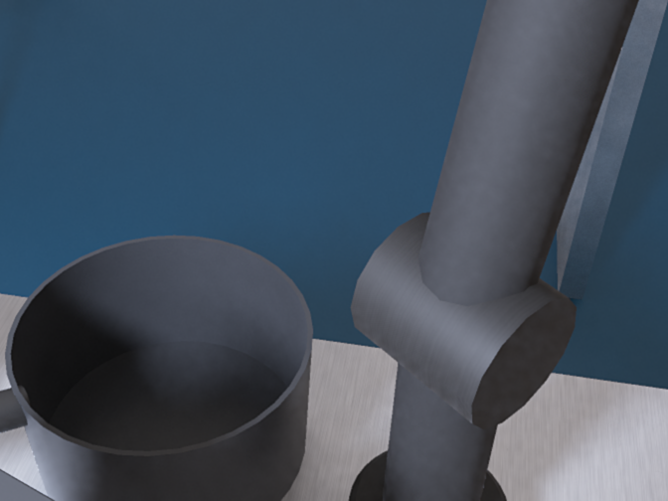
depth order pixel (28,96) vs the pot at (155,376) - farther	Pixel (28,96)
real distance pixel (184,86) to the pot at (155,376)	181 centimetres
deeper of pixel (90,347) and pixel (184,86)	Pixel (184,86)
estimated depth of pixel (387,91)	238 centimetres
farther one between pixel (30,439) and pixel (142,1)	Pixel (142,1)
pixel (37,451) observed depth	53 centimetres
